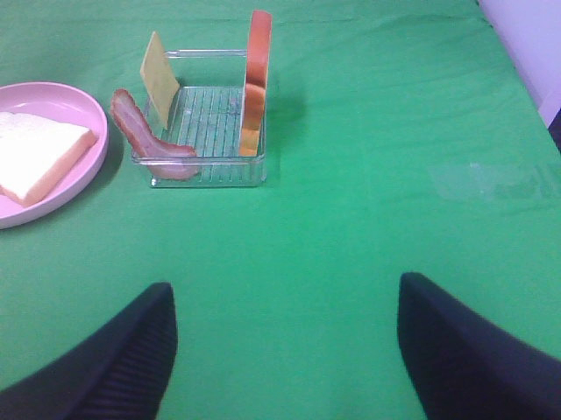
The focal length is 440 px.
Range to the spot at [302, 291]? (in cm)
About 38.4 centimetres from the camera.

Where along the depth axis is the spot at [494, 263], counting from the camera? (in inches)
The spot at [494, 263] sits about 15.8 inches away.

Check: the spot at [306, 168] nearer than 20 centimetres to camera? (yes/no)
No

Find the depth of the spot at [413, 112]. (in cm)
The camera is 53.5 centimetres from the spot at [413, 112].

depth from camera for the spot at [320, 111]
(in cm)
I'd estimate 53.7 centimetres.

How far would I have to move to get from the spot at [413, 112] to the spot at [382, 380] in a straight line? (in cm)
Approximately 32.4 centimetres.

